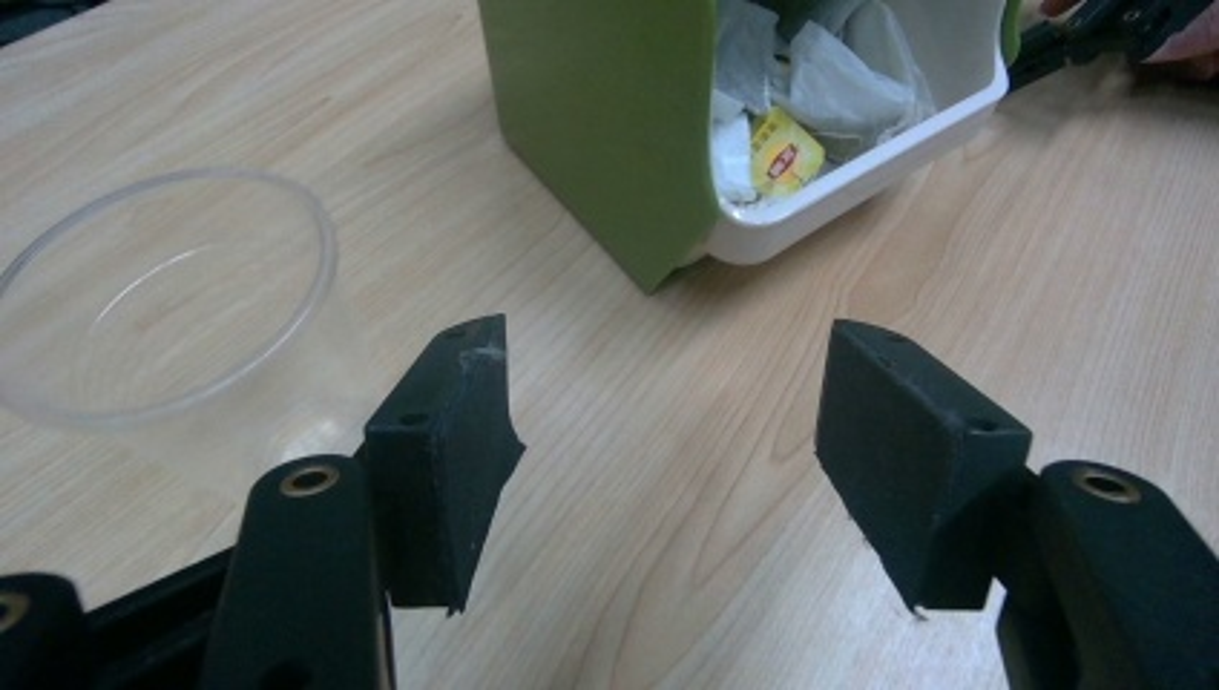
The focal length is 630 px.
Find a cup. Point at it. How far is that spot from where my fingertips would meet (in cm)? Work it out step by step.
Where the fingertips would meet: pixel (662, 386), depth ≈ 11.4 cm
Cup: pixel (185, 349), depth ≈ 17.0 cm
Ahead = object depth − fingertip depth = 17.0 − 11.4 = 5.6 cm
Right of the fingertips ≈ -12.6 cm
Down from the fingertips ≈ -0.6 cm
Distance = √(ahead² + right² + down²) = √(5.6² + (-12.6)² + (-0.6)²) = 13.8 cm
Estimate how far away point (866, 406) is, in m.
0.090
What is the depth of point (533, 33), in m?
0.218
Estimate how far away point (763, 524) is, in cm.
19.5
